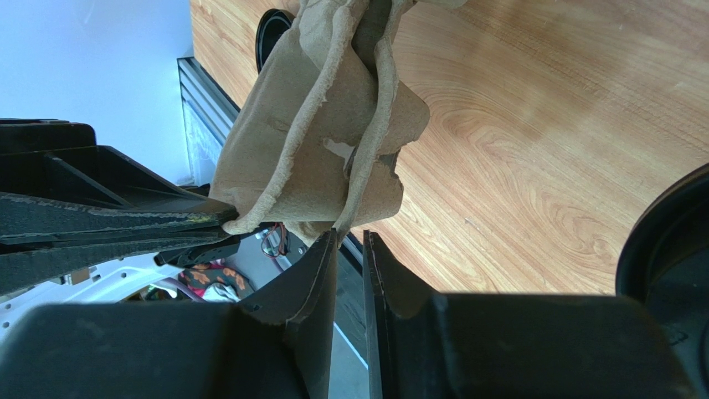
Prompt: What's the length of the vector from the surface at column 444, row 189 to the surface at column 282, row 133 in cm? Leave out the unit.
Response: 13.9

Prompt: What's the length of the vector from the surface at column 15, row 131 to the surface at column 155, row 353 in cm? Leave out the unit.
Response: 16.5

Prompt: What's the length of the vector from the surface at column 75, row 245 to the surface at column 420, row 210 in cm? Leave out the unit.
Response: 22.4

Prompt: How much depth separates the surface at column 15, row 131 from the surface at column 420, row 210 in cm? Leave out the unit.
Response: 14.6

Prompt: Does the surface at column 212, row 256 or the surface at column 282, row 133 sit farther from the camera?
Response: surface at column 212, row 256

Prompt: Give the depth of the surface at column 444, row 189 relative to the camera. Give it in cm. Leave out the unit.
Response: 26.0

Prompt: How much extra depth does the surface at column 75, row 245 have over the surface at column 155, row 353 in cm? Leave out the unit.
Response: 9.3

